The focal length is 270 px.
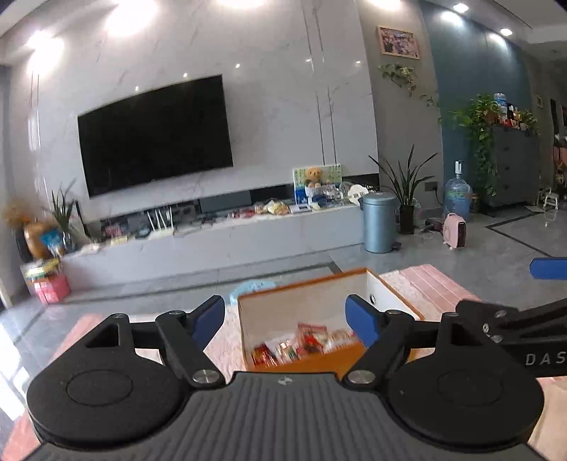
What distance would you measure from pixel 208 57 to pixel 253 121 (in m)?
0.62

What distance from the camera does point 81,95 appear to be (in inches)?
57.29

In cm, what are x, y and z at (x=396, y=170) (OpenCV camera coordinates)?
(97.0, -57.1, 209.1)

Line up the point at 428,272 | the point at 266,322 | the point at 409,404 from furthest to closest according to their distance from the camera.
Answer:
the point at 428,272, the point at 266,322, the point at 409,404

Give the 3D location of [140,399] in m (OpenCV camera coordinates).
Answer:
(-0.034, 0.039, 0.047)

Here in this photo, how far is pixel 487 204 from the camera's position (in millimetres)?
2117

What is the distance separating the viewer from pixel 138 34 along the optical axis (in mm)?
1388

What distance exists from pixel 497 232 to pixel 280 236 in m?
1.89

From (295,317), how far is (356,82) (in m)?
1.95

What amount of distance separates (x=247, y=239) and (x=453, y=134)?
7.004ft

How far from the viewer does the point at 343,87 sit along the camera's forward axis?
1.80 metres

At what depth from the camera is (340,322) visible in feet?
1.84

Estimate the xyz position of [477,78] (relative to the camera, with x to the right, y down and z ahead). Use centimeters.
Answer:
(204.4, -166.9, 183.5)

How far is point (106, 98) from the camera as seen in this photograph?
152.1 cm

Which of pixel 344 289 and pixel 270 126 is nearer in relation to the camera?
pixel 344 289

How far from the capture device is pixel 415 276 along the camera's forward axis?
27.58 inches

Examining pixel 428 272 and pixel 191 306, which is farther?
pixel 191 306

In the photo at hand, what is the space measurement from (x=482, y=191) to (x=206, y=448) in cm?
298.1

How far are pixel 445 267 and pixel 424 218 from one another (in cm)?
90.5

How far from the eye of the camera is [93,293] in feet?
5.43

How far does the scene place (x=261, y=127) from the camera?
1.82m

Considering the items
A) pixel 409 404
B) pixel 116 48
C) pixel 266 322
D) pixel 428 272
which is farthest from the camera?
pixel 116 48
